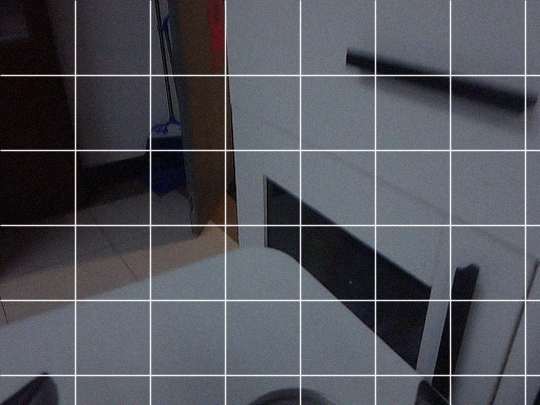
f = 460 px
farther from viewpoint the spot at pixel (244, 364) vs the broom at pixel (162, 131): The broom at pixel (162, 131)
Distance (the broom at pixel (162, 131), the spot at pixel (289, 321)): 2028 millimetres
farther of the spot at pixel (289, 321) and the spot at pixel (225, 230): The spot at pixel (225, 230)
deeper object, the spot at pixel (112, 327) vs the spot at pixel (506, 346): The spot at pixel (112, 327)
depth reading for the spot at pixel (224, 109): 1982 millimetres
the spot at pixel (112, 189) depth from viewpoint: 2276 millimetres
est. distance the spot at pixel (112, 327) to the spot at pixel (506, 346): 314 millimetres
